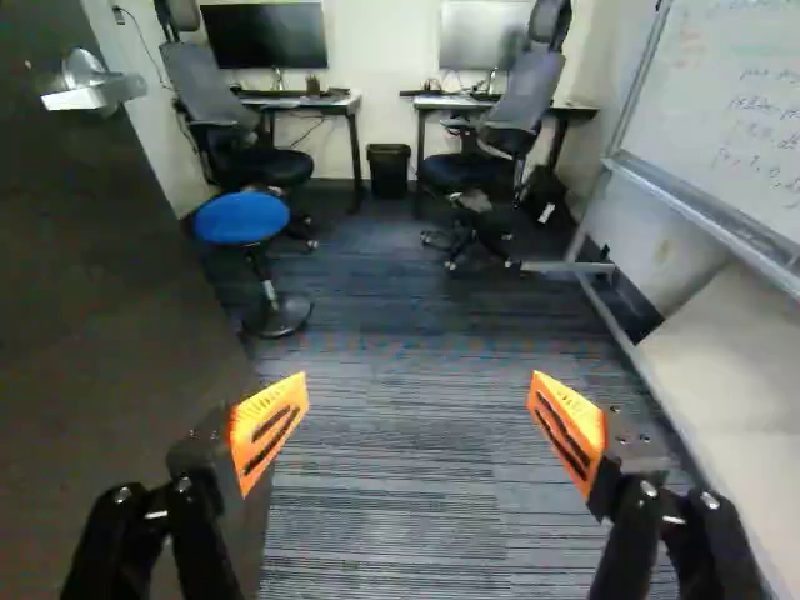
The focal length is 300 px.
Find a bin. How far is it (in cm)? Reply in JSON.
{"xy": [388, 159], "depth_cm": 244.4}
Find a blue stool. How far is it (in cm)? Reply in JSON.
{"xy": [243, 219], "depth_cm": 107.8}
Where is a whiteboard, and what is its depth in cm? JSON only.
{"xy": [715, 118], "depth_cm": 86.1}
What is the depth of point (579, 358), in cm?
132.9
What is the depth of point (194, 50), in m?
1.50
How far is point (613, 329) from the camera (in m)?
1.33
